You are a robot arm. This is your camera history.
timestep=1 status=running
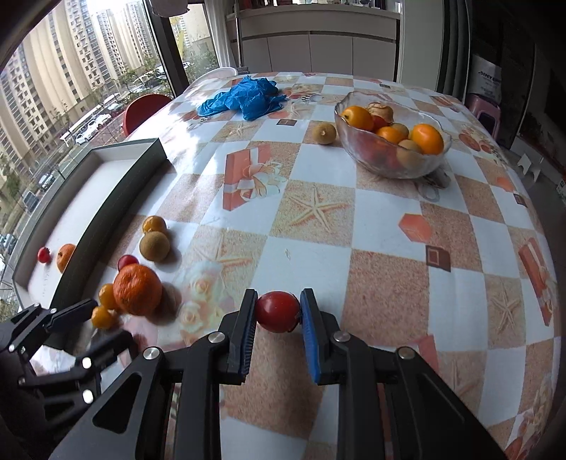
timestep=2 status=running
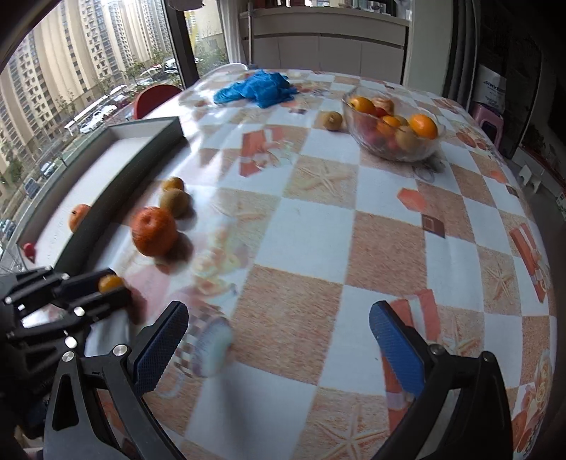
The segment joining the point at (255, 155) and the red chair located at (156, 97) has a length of 36.4 inches.
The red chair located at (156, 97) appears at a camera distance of 28.4 inches.
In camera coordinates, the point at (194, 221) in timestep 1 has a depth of 7.2 inches.
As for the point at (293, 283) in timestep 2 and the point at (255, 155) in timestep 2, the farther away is the point at (255, 155) in timestep 2.
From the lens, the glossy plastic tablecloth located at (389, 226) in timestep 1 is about 6.2 inches away.
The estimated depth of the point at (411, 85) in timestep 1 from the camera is 35.1 inches.
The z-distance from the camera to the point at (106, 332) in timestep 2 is 4.8 inches.
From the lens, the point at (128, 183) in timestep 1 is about 8.0 inches away.
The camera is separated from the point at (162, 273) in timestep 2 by 5.9 inches.
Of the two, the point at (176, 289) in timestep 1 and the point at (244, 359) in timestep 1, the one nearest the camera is the point at (244, 359) in timestep 1.
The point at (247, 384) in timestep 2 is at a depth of 4.1 inches.
